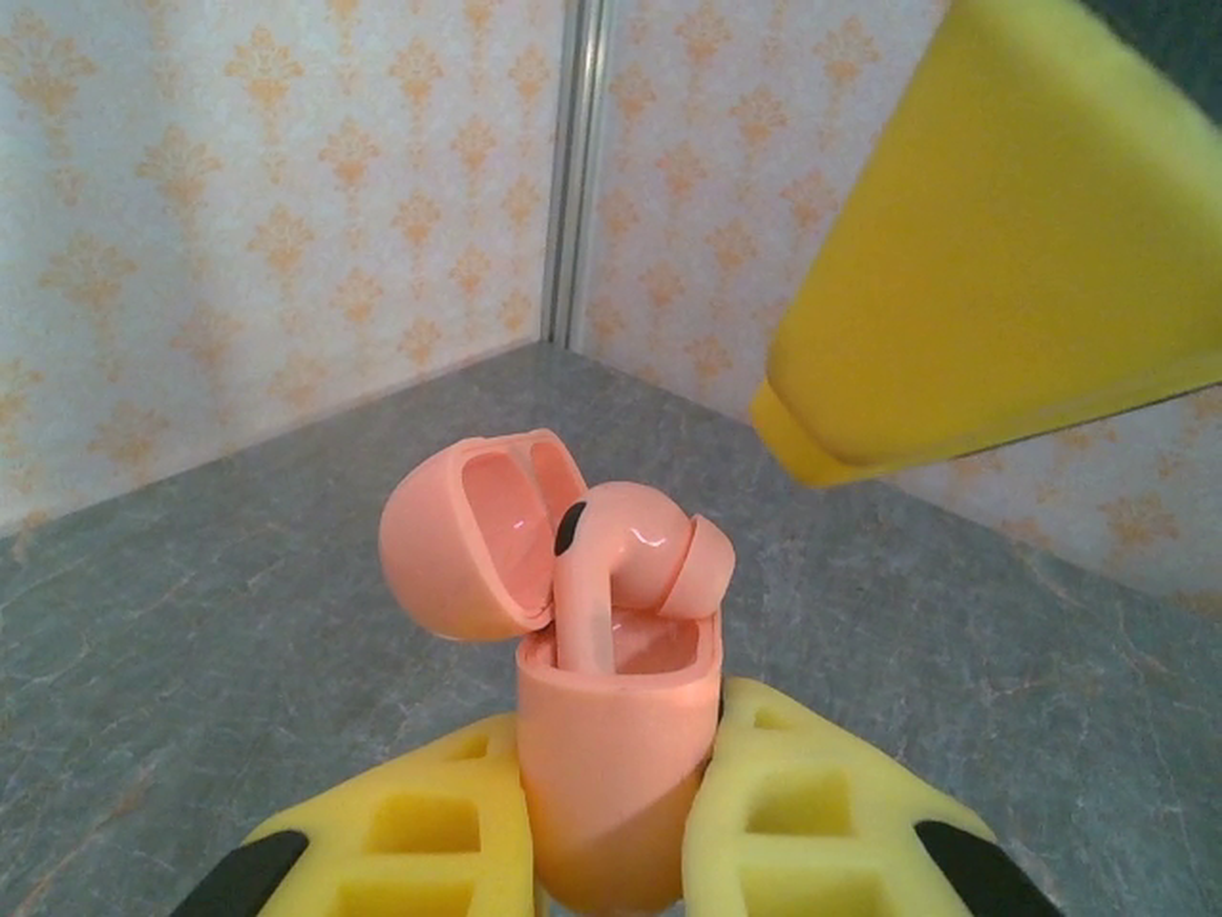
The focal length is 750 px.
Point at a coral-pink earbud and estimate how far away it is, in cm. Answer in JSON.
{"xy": [634, 553], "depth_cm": 8.4}
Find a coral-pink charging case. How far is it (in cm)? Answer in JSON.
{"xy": [472, 516], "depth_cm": 7.7}
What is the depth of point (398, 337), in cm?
74.0
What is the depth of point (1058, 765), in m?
0.443
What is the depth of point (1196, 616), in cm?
58.4
